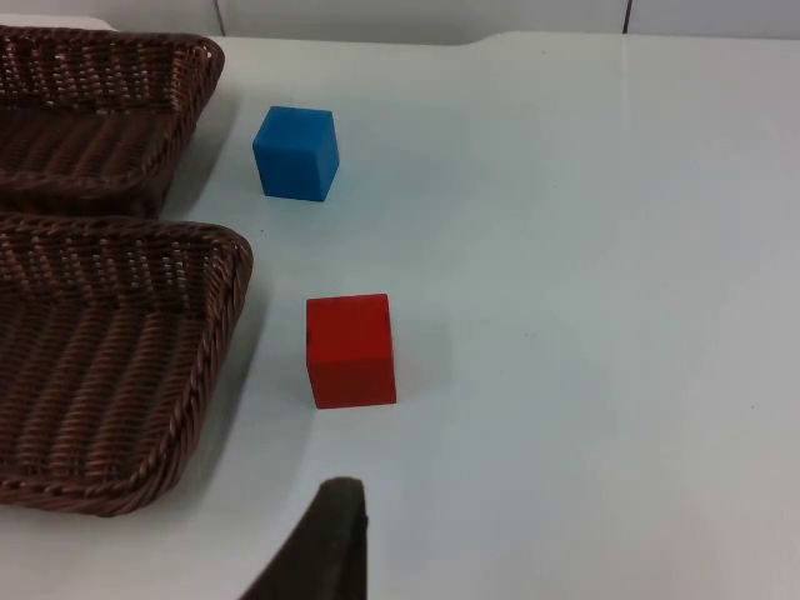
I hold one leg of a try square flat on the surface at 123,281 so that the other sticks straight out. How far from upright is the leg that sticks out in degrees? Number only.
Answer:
70
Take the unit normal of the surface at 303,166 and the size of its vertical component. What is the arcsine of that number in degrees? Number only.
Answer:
2
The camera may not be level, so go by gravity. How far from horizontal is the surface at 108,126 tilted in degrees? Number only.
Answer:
3
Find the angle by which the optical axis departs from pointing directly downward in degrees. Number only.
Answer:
42
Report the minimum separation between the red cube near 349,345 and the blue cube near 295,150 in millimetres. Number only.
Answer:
144
